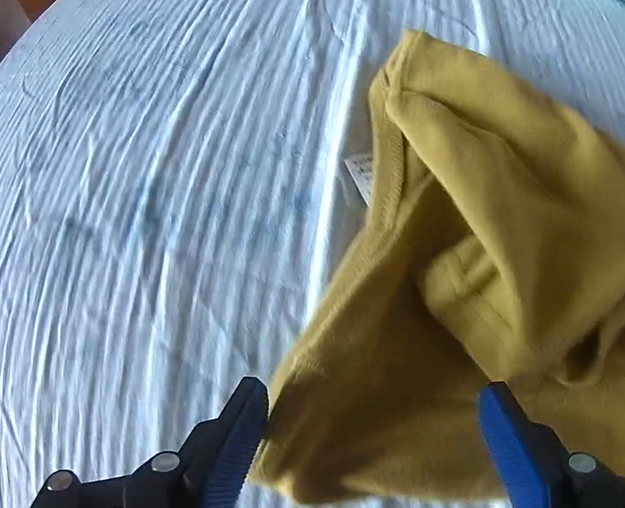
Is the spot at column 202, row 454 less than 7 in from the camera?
Yep

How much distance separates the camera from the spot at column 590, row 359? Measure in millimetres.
About 125 mm

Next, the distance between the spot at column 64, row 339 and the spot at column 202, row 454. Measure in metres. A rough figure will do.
About 0.15 m

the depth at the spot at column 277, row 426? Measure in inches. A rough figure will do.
About 5 in

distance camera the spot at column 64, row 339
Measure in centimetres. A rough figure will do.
About 17 cm

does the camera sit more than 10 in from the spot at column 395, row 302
Nope

